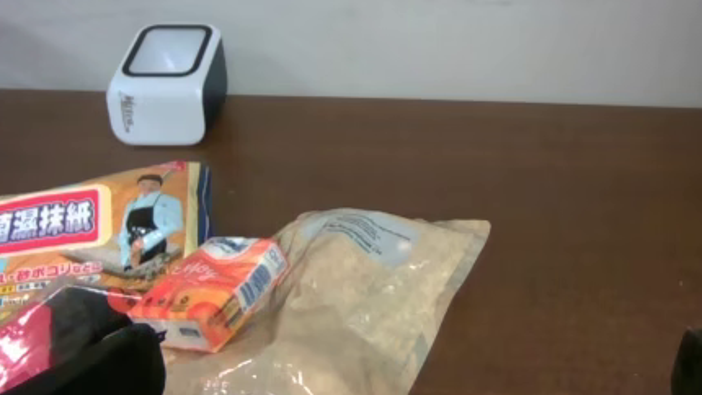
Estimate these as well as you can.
Coming at the packet at (100, 232) from the side opposite the gripper: is that from the left or right in the image?
Answer:
Left.
If the packet at (100, 232) were knocked straight sideways toward the closer of the photo's left and right edges, which edge would it head for, left or right?
Answer:
Left.
